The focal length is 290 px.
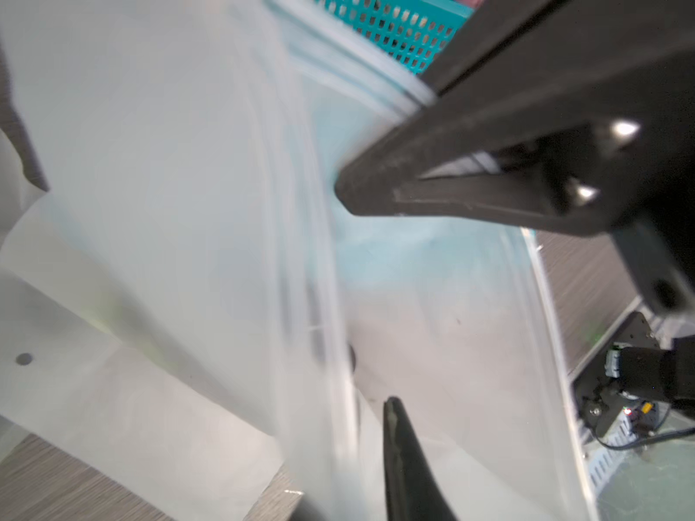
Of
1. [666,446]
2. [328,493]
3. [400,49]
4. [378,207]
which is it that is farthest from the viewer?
[666,446]

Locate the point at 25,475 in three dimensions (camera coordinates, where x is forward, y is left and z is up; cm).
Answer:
(22.8, 22.6, -14.2)

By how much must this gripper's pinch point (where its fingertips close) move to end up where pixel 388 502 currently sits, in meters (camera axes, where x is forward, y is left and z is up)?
(-0.030, -0.002, -0.003)

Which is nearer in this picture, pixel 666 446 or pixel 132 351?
pixel 132 351

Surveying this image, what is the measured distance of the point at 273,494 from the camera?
0.265 m

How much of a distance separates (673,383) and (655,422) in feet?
0.373

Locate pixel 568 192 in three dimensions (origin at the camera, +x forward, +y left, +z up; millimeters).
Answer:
(76, -61, 18)

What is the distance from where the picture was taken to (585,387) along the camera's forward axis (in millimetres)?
372

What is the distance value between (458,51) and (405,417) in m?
0.088

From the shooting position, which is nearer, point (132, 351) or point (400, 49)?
point (132, 351)

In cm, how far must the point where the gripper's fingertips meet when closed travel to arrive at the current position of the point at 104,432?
25.3

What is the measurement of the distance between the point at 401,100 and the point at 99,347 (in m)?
0.294

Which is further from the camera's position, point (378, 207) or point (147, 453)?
point (147, 453)

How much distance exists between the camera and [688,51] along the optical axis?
38 millimetres

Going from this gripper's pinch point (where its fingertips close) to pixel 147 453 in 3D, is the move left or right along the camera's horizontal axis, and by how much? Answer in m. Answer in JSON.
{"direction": "left", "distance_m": 0.164}

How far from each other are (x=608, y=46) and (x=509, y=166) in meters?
0.042

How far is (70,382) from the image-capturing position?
0.241 metres

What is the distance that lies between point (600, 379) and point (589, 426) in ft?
0.196

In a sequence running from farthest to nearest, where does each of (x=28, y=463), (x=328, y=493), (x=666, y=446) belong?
1. (x=666, y=446)
2. (x=28, y=463)
3. (x=328, y=493)

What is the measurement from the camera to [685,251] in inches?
2.48

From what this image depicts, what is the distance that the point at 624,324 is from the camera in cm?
41.7

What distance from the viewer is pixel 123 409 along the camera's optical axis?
0.247m

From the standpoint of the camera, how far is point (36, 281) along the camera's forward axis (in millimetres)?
243

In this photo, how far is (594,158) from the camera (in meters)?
0.063

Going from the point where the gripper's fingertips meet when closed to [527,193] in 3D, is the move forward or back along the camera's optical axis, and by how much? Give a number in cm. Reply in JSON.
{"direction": "back", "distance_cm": 1.8}

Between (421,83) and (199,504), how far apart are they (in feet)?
1.051

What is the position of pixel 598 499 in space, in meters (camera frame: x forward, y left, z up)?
(0.354, -0.316, -0.282)
